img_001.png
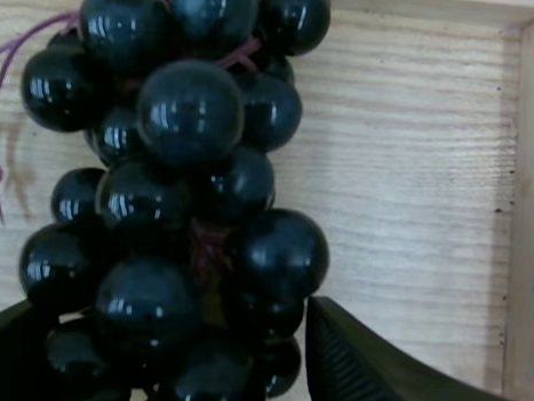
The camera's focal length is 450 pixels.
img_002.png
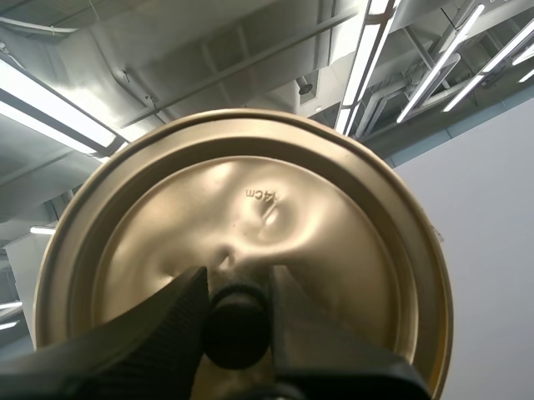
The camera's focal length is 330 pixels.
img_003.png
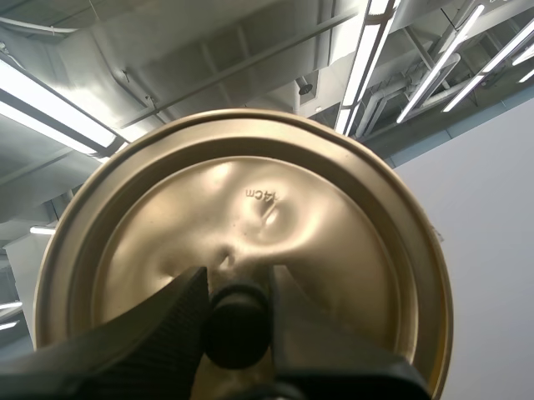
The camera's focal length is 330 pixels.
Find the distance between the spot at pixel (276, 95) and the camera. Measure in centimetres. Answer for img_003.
233.1 cm

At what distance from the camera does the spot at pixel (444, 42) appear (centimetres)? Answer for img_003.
248.0 cm

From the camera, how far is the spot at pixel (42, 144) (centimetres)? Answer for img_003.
169.4 cm

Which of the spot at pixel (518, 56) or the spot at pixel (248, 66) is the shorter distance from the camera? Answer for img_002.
the spot at pixel (248, 66)

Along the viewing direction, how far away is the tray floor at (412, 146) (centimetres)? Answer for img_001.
15.0 cm

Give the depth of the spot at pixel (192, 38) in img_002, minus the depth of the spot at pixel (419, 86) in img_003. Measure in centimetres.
-154.2 cm

